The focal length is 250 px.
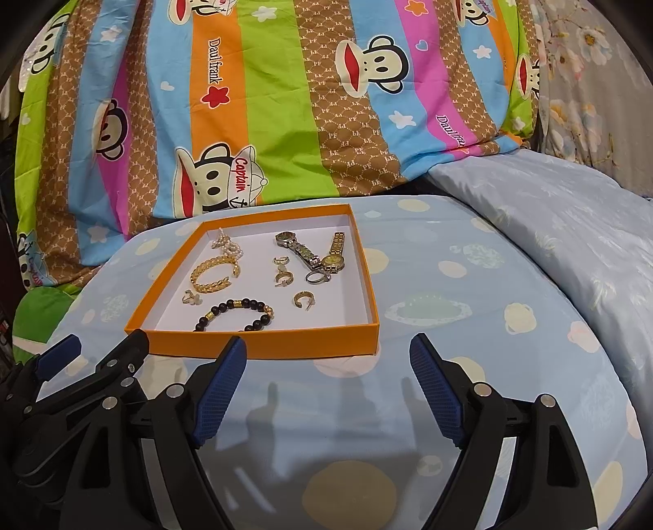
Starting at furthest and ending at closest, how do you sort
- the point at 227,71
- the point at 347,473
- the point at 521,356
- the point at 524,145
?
the point at 524,145 → the point at 227,71 → the point at 521,356 → the point at 347,473

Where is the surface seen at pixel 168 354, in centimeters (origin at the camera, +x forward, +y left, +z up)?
(17.5, 13.4, -6.7)

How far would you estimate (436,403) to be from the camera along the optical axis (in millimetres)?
76

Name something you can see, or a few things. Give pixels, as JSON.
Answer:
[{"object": "pale blue pillow", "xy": [551, 212]}]

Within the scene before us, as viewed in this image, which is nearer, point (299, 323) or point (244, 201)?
point (299, 323)

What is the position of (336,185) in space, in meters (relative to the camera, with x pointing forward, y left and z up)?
(0.494, -0.018, 0.182)

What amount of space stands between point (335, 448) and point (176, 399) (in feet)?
0.32

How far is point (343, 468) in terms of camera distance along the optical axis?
0.358ft

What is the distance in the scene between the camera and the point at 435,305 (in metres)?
0.20

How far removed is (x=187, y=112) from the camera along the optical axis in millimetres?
416

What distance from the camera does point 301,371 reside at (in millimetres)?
165

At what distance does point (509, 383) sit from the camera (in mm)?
131

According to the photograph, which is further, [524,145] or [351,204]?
[524,145]

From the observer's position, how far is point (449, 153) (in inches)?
18.21

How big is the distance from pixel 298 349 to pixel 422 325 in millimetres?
97

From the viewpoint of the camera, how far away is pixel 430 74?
48.4 centimetres

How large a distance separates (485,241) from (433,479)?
27.5 cm

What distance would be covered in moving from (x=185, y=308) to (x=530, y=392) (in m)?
0.31
